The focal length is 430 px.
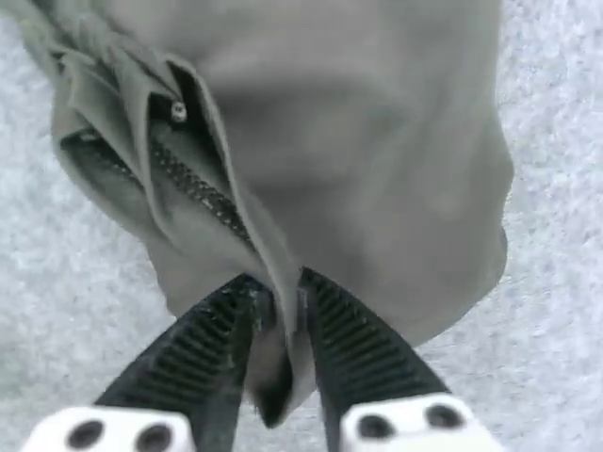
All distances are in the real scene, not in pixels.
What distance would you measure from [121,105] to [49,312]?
0.311ft

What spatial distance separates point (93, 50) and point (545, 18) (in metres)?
0.152

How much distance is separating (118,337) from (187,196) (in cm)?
8.7

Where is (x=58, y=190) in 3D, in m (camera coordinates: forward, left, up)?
(0.152, 0.084, 0.010)

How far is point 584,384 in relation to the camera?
0.252 m

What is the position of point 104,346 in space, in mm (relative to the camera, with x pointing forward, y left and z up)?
(185, 83, -54)

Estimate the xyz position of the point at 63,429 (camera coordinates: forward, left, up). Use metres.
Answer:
(0.070, 0.038, -0.034)

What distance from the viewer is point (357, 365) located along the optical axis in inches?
3.53

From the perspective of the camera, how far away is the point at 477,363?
22.7 cm

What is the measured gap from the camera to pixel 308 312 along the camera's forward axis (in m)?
0.111

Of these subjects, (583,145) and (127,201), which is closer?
(127,201)

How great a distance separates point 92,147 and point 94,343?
9.2 cm

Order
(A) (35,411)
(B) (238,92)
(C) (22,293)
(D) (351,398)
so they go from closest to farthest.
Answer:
(D) (351,398) < (B) (238,92) < (C) (22,293) < (A) (35,411)

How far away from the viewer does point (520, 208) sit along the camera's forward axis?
0.614ft

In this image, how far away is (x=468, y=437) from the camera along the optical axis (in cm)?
7.1

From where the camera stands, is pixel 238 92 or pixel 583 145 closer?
pixel 238 92

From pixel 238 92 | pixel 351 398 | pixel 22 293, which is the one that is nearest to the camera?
pixel 351 398

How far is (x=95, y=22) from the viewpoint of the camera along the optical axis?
126 mm

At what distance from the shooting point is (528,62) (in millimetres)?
158

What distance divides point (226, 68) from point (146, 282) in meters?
0.092

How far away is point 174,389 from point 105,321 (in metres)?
0.112

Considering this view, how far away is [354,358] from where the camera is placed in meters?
0.092
